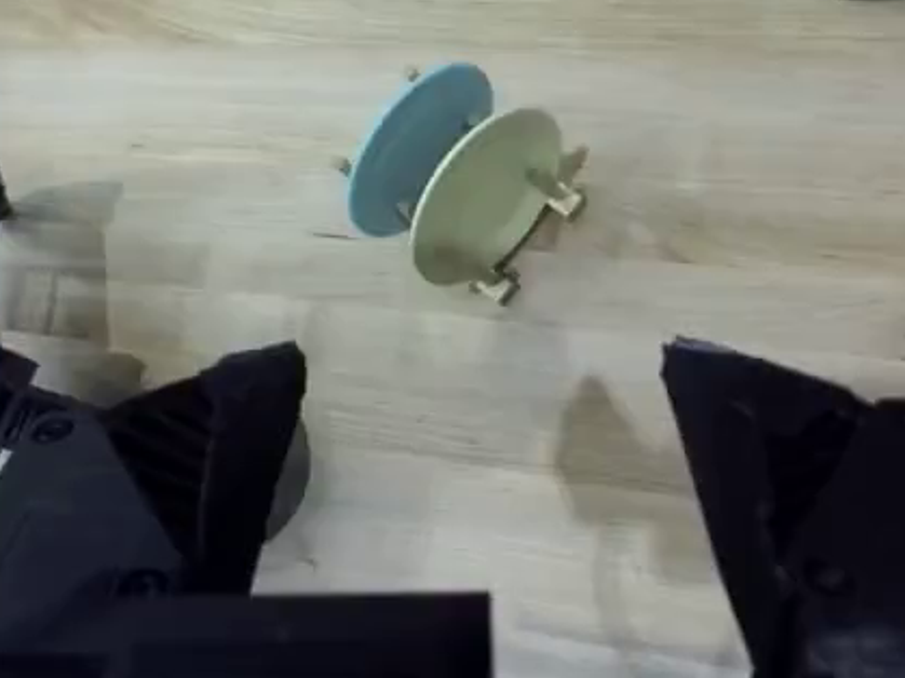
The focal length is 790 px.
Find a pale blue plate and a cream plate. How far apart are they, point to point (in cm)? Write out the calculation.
Pale blue plate: pixel (415, 132), depth ≈ 42.1 cm
Cream plate: pixel (487, 191), depth ≈ 43.8 cm
Difference across the image ≈ 4.8 cm
Depth difference = 43.8 − 42.1 = 1.7 cm
Total distance = √(difference across the image² + depth difference²) = √(4.8² + 1.7²) = 5.1 cm
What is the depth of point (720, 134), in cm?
48.3
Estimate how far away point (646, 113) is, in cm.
49.6
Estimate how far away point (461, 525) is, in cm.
48.1
